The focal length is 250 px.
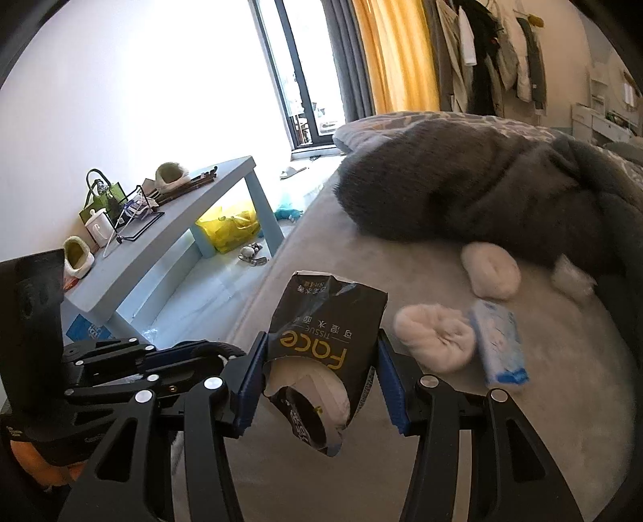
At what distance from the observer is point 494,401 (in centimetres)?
6.0

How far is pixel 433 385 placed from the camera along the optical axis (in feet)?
0.240

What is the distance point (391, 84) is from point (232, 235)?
144.4cm

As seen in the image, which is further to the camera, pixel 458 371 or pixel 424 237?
pixel 424 237

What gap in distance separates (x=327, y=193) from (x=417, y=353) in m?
0.363

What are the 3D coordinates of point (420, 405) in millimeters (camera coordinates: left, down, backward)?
(-33, 45, -69)

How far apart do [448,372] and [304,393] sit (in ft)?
0.428

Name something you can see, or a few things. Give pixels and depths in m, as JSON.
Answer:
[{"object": "torn black tissue packet", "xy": [325, 361], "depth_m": 0.102}]

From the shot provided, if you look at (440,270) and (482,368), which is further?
(440,270)

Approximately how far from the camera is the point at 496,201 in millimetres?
199

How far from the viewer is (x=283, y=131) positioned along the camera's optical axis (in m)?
2.039

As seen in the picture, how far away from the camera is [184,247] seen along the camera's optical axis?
1.146 meters

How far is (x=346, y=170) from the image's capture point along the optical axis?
25.8 cm

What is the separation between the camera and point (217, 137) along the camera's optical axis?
1266 mm

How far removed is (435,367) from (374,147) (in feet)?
0.731

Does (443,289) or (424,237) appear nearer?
(443,289)

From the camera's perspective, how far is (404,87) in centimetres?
125.2

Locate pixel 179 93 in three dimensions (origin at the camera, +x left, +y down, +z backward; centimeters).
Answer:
(77.2, -96.9, -91.0)
